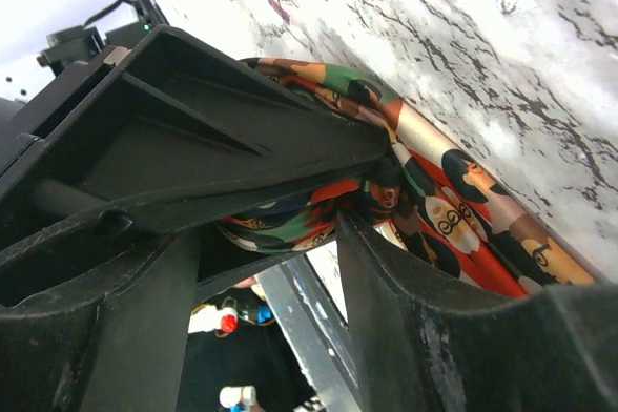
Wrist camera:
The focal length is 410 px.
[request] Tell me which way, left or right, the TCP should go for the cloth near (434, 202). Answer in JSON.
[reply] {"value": "right"}
